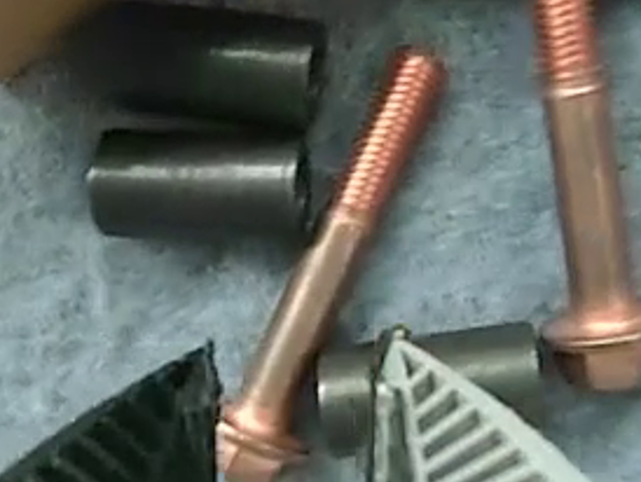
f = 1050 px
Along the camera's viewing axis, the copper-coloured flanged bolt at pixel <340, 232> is 6.7 in out.
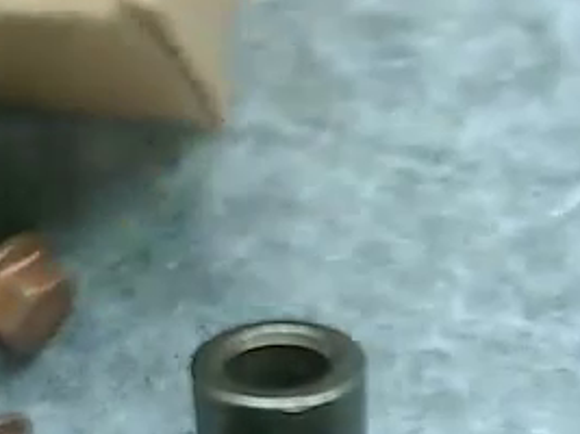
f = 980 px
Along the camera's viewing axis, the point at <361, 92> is 6.5 in out.
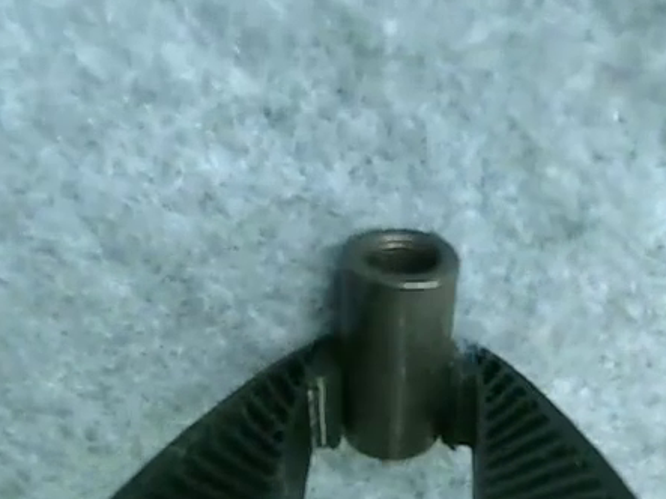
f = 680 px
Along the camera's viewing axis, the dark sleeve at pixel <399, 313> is 3.8 in out.
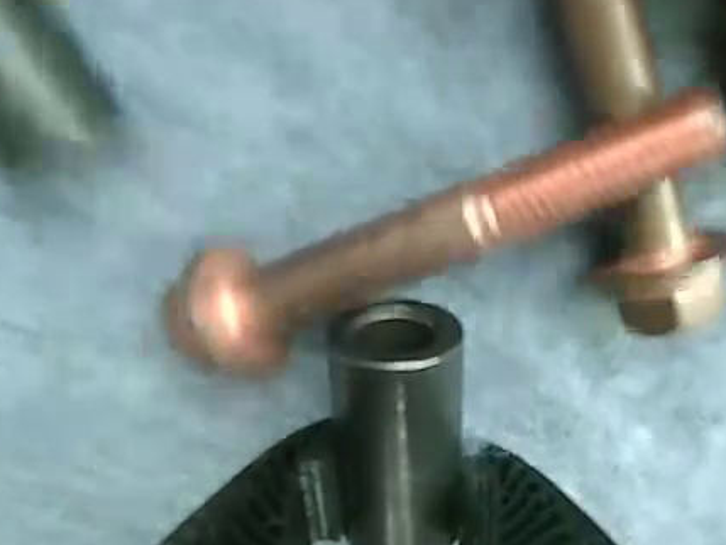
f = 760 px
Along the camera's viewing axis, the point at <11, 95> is 4.4 in out.
